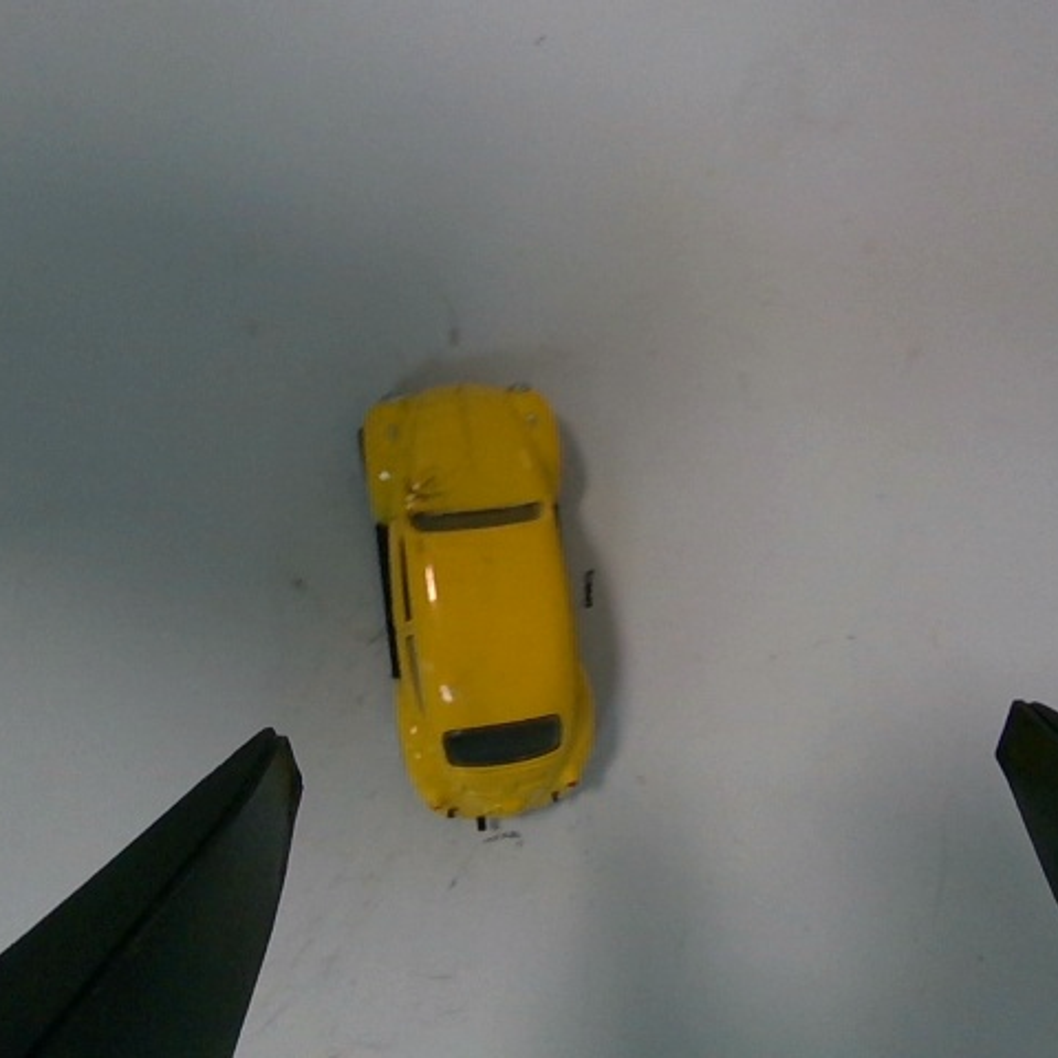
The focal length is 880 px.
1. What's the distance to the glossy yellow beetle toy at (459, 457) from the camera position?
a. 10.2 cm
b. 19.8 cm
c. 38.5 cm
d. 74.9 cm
b
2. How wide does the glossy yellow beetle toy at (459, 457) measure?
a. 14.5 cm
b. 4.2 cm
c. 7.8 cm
b
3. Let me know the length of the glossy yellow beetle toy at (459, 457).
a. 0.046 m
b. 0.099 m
b
